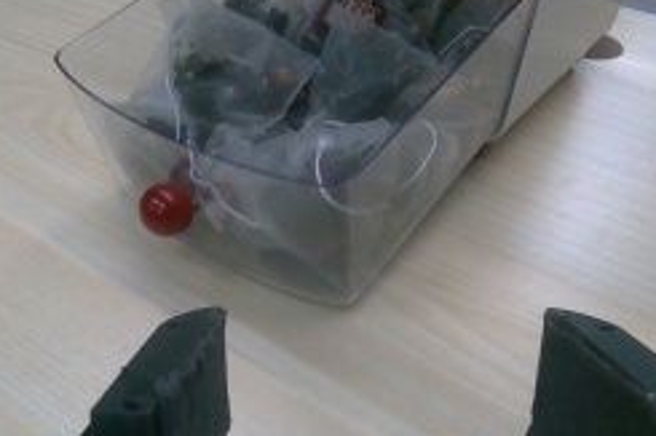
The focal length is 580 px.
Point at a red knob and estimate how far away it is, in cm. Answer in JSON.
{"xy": [164, 201], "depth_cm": 18.3}
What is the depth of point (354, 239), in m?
0.17
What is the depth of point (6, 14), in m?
0.35
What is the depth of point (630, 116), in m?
0.31
